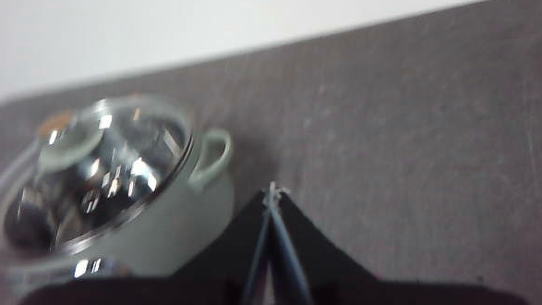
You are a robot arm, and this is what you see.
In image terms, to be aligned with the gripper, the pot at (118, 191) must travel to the right.
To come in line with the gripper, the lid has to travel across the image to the right.
